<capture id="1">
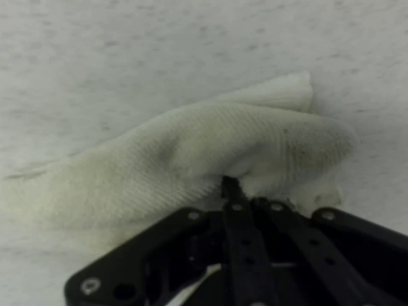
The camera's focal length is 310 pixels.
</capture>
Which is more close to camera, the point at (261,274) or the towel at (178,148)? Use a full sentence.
Weighing the point at (261,274) against the towel at (178,148) for camera distance, the nearer is the point at (261,274).
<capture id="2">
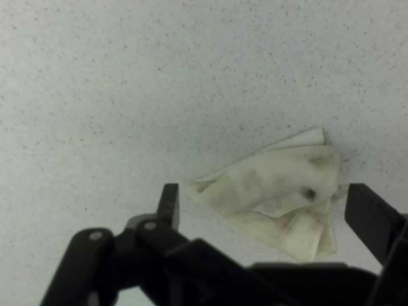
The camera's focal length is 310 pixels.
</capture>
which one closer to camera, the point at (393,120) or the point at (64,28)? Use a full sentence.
Comparing how far the point at (393,120) and the point at (64,28) are from the camera, the nearer is the point at (64,28).
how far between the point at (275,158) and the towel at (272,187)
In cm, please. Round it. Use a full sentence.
The estimated distance from the towel at (272,187) to the point at (275,158) is 3 centimeters.
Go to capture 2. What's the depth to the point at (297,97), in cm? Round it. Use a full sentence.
From the lens, the point at (297,97) is about 31 centimeters away.
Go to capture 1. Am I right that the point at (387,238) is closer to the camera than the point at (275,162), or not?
yep
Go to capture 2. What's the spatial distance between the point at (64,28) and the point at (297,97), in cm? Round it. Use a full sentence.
The segment joining the point at (64,28) and the point at (297,97) has a length of 22 centimeters.
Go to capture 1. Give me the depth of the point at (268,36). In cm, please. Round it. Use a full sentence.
The point at (268,36) lies at roughly 15 centimeters from the camera.
